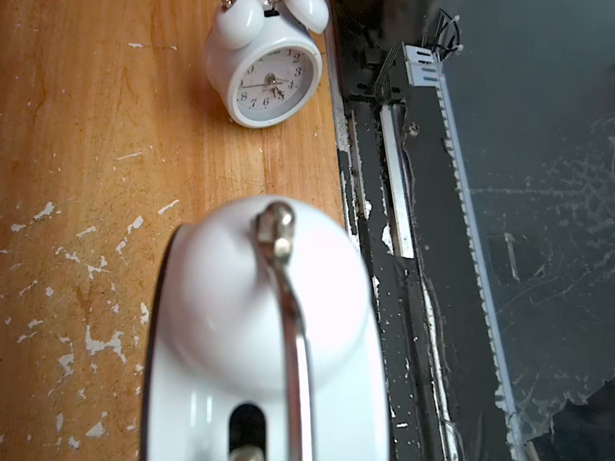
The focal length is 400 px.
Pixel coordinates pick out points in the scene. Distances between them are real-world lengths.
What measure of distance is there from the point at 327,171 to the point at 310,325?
30.3cm

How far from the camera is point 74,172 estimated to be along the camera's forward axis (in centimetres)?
29.0

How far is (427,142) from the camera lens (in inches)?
15.91

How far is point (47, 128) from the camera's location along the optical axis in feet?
0.968

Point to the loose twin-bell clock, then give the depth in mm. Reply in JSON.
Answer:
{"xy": [265, 63], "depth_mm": 299}

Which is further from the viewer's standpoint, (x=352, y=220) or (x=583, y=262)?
(x=583, y=262)

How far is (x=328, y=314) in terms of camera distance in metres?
0.065

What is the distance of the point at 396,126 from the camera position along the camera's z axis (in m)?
0.400

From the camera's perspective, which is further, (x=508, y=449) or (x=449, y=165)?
(x=449, y=165)

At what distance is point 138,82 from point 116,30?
5.5 cm

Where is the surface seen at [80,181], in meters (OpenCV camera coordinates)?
(-0.174, -0.035, 0.289)

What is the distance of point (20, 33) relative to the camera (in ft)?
1.032

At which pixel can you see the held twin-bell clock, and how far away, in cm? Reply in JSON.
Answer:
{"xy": [265, 398], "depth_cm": 6.3}

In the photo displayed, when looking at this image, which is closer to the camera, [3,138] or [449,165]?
[3,138]

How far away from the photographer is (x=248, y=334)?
0.061 m

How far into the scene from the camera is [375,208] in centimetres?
36.3

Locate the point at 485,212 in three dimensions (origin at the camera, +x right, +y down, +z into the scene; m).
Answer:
(0.162, -0.015, 0.396)

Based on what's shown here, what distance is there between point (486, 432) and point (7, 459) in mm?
335

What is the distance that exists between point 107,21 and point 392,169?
28.5 centimetres
